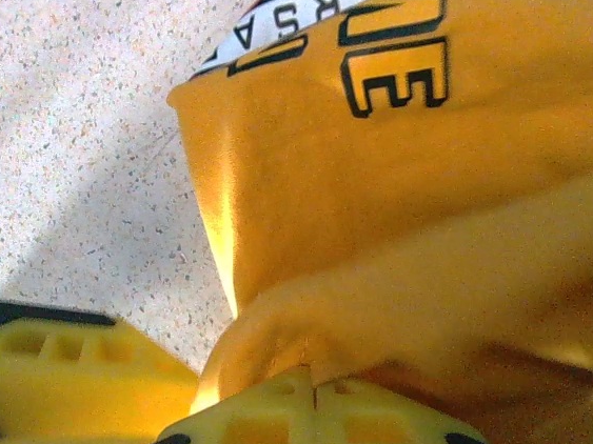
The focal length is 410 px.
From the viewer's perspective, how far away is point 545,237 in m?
0.091

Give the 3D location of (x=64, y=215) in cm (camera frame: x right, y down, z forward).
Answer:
(-14.1, -0.4, 25.4)

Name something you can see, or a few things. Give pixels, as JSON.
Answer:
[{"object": "shirt", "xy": [393, 297]}]

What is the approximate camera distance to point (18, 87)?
0.911 feet

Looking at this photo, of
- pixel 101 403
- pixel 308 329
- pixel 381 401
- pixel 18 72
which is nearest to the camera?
pixel 381 401

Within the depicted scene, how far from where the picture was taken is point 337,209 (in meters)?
0.121

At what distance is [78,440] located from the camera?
0.095 m

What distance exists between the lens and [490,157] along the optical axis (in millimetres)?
104

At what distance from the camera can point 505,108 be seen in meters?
0.099

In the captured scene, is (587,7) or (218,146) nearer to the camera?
(587,7)

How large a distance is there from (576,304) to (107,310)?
227mm

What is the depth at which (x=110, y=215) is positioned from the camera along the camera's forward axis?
23.6cm

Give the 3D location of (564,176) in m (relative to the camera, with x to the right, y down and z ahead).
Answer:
(0.065, -0.011, 0.098)

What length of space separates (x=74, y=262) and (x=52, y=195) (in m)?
0.046

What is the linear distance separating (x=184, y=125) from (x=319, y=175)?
0.046m

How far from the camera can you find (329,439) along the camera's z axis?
0.061 m

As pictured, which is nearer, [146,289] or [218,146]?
[218,146]

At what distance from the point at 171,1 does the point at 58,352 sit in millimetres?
182
